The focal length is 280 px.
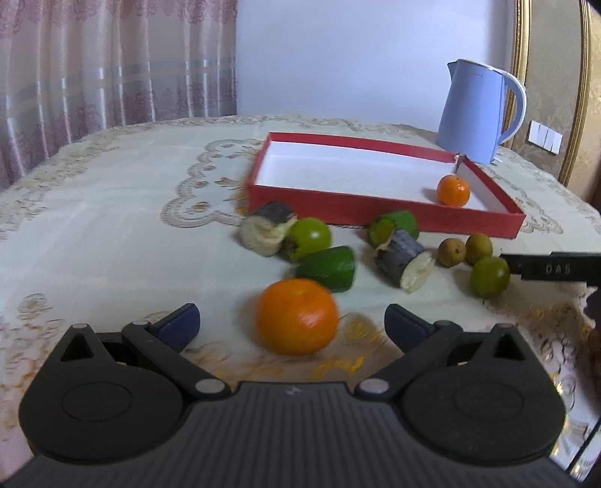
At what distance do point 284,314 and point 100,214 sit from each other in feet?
0.784

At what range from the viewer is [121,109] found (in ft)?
2.467

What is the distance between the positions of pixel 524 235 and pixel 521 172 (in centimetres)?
38.6

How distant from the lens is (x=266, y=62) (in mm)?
1078

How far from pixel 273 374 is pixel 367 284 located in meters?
0.094

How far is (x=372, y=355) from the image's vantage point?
0.140 m

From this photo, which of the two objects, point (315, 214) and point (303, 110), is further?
point (303, 110)

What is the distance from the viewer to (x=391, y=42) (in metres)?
0.871

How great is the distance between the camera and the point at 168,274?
18.5 cm

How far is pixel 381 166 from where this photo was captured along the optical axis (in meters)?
0.378

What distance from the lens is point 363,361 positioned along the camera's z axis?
0.451 feet

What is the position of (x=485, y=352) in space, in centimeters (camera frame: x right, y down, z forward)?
(5.7, 3.5, 6.5)

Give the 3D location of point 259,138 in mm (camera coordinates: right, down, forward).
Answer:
(-61, -172, 464)

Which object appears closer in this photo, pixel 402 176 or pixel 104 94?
pixel 402 176

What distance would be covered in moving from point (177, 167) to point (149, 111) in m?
0.673

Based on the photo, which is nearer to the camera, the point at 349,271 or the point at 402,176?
the point at 349,271

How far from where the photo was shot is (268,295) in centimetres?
13.6
